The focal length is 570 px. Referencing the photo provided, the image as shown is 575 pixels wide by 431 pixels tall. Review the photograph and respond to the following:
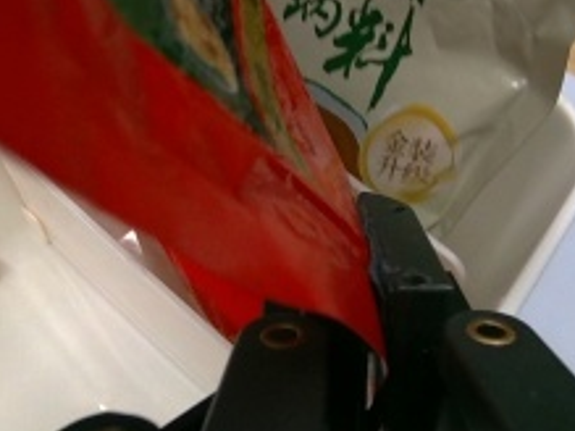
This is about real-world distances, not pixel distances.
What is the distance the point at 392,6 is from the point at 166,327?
0.344 feet

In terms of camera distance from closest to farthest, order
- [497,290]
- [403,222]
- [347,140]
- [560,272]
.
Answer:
[403,222]
[497,290]
[347,140]
[560,272]

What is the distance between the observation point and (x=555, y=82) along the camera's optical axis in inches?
4.83

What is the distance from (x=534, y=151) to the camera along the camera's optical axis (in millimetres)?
141

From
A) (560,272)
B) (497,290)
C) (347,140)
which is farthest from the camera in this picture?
(560,272)

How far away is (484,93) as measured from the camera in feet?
0.448

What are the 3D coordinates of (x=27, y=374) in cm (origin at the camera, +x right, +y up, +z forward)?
(-8.1, -5.0, 18.1)

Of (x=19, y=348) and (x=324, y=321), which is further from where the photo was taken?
(x=19, y=348)

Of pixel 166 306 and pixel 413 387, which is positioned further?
pixel 166 306

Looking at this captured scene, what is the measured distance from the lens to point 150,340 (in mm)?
186

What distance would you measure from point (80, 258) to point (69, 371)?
36 millimetres

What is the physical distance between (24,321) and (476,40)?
0.528 feet

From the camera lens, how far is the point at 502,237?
0.147 meters

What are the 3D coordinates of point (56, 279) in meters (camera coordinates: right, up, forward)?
(-0.079, -0.022, 0.197)

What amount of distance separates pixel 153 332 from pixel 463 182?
10.1cm

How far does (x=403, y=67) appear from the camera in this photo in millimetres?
149

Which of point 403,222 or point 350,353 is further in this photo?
point 403,222

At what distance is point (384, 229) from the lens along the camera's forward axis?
3.67 inches

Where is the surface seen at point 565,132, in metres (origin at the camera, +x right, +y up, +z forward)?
(0.067, 0.020, 0.134)

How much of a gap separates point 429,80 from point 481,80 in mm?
14

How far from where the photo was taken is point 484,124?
0.139 meters

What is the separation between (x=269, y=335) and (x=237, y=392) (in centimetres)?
1.2

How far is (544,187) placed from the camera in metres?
0.137
